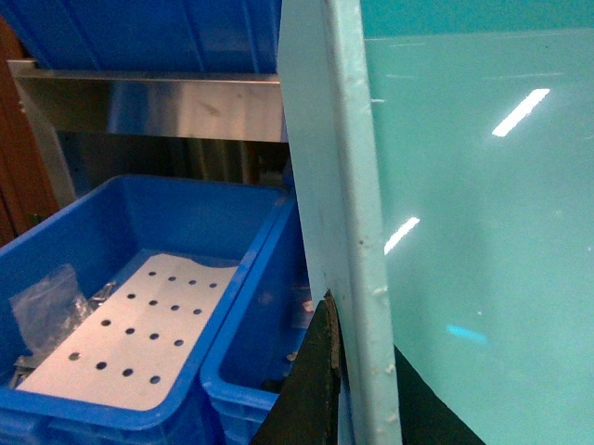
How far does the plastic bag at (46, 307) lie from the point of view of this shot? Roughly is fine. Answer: around 55 centimeters
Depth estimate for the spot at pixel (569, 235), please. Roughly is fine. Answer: around 17 centimeters
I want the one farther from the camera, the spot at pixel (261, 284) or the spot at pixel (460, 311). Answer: the spot at pixel (261, 284)
